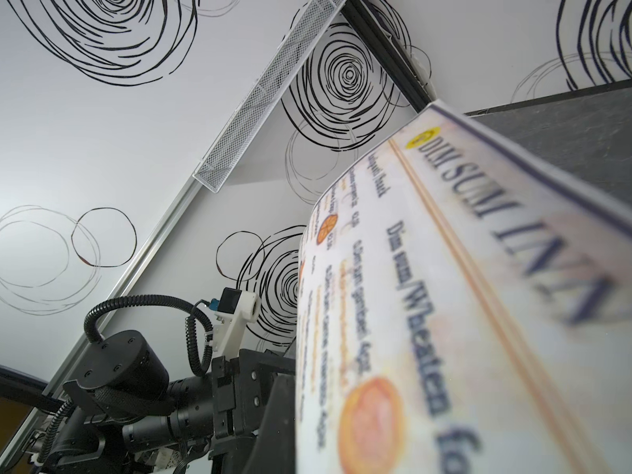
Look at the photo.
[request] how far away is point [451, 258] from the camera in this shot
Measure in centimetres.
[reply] 6.4 cm.
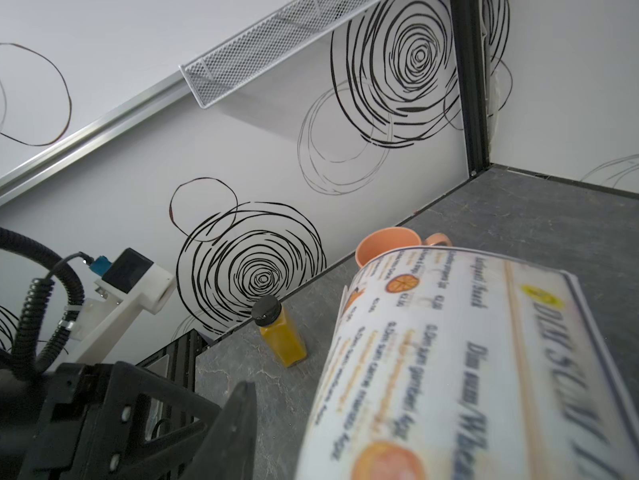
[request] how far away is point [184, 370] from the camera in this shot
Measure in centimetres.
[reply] 47.8 cm.
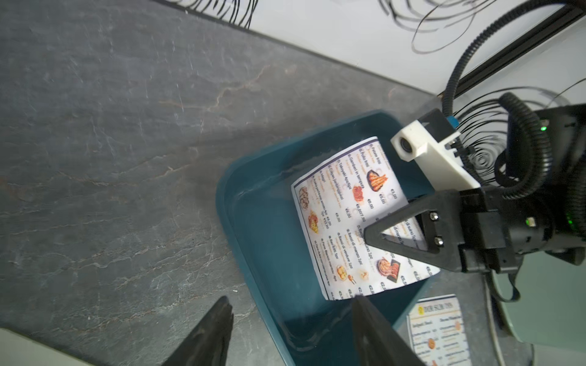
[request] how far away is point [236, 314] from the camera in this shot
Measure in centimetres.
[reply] 24.3 cm.
